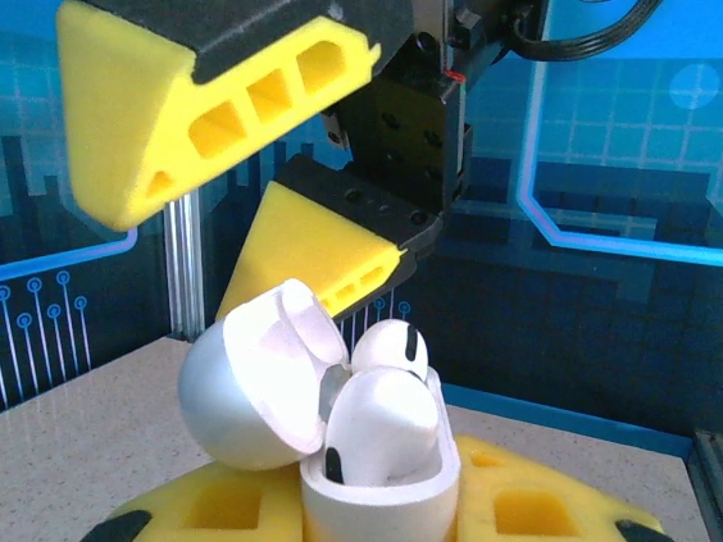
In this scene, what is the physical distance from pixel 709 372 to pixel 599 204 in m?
0.225

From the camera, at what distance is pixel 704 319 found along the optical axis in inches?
20.93

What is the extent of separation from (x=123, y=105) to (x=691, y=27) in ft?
1.914

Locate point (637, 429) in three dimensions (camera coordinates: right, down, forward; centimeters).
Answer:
(33.1, 19.0, 58.1)

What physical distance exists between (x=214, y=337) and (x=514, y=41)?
0.139 metres

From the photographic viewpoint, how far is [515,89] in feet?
1.836

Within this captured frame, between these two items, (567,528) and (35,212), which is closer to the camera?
(567,528)

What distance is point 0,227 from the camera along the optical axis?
0.554 metres

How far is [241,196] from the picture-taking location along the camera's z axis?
0.739 metres

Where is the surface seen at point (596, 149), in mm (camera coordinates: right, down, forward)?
(258, -134, 541)

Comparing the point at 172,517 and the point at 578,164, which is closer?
the point at 172,517

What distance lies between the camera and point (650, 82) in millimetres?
508

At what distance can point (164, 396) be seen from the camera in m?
0.600

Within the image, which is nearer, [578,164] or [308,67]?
[308,67]

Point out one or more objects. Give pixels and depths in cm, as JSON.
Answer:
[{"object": "white rounded plastic charging case", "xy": [377, 514], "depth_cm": 5.5}]

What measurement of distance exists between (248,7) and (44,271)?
641 millimetres

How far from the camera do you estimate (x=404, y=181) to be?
0.565 feet

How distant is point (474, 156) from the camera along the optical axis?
59.4cm
